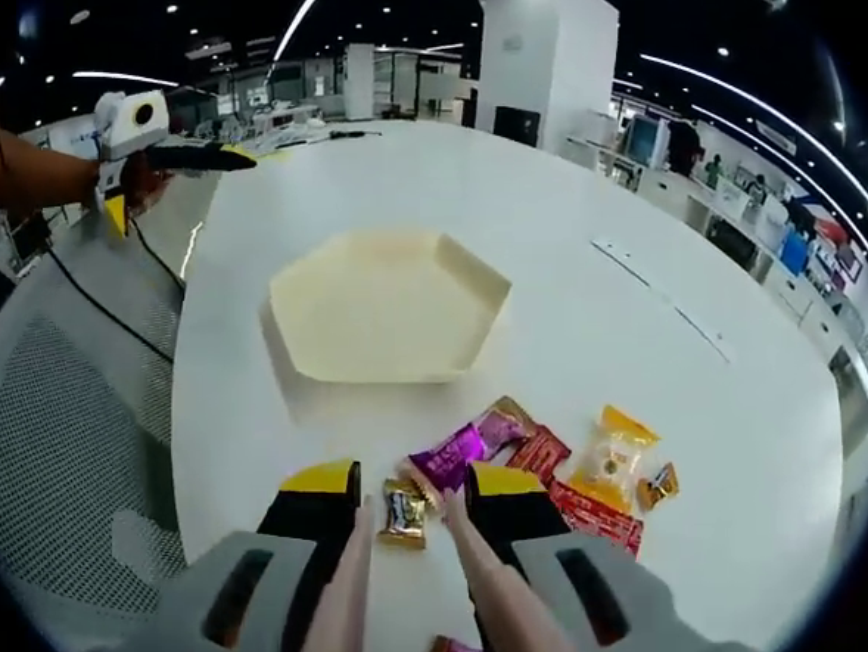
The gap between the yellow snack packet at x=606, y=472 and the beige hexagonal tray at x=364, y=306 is 103 mm.
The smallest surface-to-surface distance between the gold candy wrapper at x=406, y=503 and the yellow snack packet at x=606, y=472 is 91 mm.
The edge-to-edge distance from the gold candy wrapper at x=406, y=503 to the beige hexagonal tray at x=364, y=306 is 67 mm.
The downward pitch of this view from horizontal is 43°.
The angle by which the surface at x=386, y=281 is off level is 1°.
